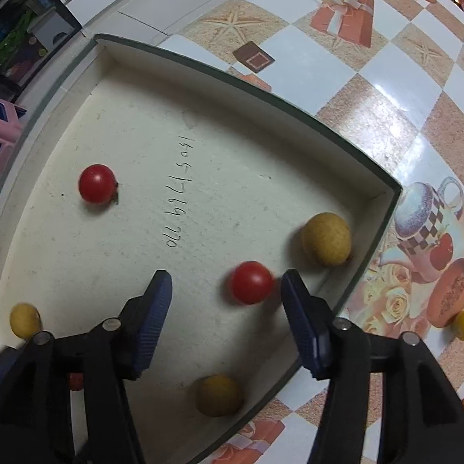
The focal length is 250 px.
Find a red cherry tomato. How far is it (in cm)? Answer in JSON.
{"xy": [250, 281], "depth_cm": 11.3}
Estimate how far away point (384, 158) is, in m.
0.133
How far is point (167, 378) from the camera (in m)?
0.127
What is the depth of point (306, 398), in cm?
11.9
